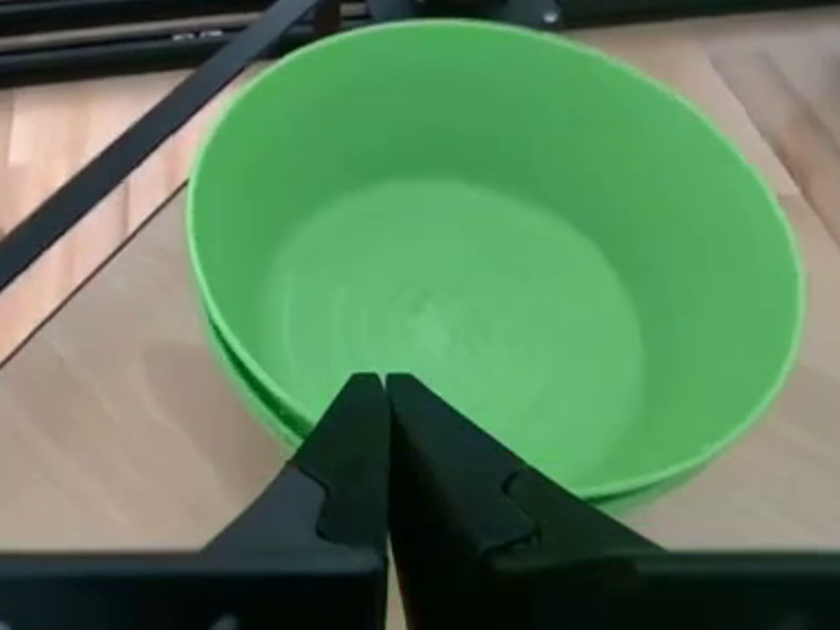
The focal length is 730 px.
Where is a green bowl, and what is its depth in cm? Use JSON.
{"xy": [482, 223], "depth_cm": 18.9}
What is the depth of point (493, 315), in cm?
17.5
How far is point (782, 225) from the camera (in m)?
0.15
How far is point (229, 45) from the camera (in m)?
0.21
